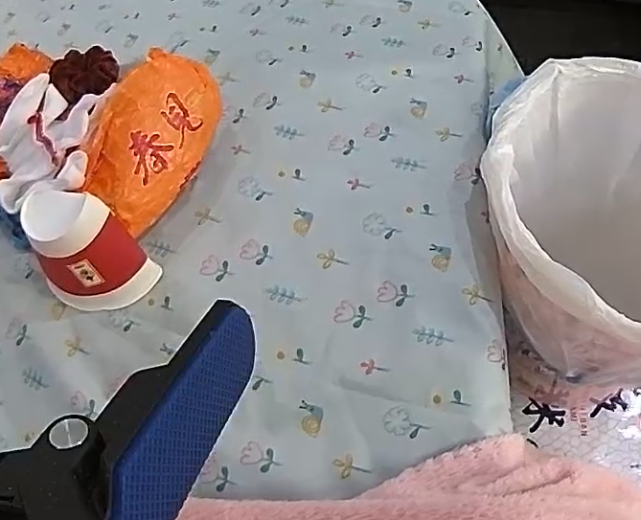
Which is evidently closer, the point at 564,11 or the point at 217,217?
the point at 217,217

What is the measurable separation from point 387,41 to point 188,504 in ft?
1.311

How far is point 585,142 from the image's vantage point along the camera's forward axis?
0.480m

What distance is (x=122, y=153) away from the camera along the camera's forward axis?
15.11 inches

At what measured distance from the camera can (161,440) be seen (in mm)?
91

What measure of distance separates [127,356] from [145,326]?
24 mm

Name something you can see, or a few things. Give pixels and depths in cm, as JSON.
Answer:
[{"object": "orange bag", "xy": [158, 149], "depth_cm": 39.6}, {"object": "tipped red-and-white paper bowl", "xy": [86, 260], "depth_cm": 34.5}]

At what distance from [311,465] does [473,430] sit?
9.5 cm

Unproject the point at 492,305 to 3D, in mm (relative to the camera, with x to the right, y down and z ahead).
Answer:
(108, 30, 367)

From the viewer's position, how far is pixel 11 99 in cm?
45.1

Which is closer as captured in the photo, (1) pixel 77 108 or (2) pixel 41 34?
(1) pixel 77 108

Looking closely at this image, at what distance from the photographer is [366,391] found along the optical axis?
1.140ft

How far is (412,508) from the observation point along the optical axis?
28.5 cm

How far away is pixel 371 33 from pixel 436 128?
0.417 feet

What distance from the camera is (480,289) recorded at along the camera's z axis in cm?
37.0

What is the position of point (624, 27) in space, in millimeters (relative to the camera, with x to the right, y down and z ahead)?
(639, -493, 1078)

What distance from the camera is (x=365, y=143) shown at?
1.443 ft

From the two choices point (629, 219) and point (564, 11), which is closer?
point (629, 219)
